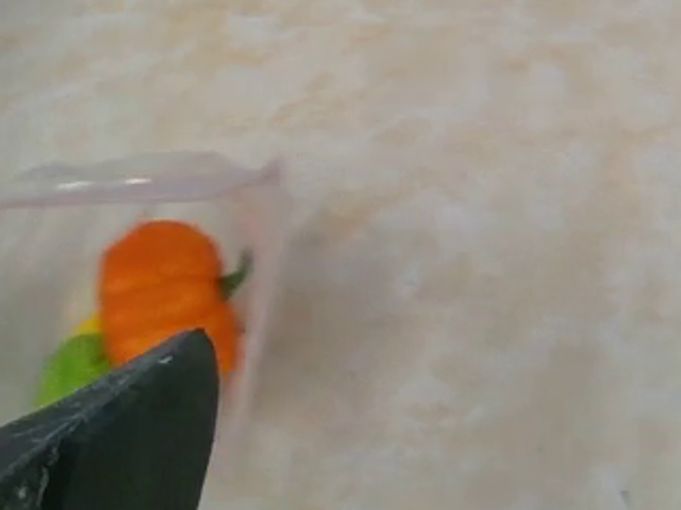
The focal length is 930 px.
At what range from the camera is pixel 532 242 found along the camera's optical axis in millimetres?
476

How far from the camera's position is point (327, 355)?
0.500 metres

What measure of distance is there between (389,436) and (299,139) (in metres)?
0.197

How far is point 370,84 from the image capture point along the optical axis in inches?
22.26

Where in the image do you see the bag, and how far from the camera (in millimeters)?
(7,242), 636 millimeters

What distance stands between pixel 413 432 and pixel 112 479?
0.362 meters

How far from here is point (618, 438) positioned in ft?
1.366

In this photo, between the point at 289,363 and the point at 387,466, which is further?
the point at 289,363

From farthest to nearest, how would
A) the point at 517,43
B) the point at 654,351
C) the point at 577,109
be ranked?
1. the point at 517,43
2. the point at 577,109
3. the point at 654,351

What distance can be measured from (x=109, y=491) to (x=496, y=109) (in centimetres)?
43.9

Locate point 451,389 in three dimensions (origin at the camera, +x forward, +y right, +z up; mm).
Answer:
(462, 57, -67)

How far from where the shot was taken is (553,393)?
1.439 ft

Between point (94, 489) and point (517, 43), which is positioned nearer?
point (94, 489)

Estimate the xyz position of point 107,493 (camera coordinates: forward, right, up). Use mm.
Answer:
(109, -25, -27)

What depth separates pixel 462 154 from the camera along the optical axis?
51.7 cm

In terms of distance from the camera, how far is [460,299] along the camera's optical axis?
480 mm

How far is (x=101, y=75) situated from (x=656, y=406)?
17.53 inches

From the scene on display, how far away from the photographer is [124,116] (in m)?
0.642

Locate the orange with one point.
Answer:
[161, 289]
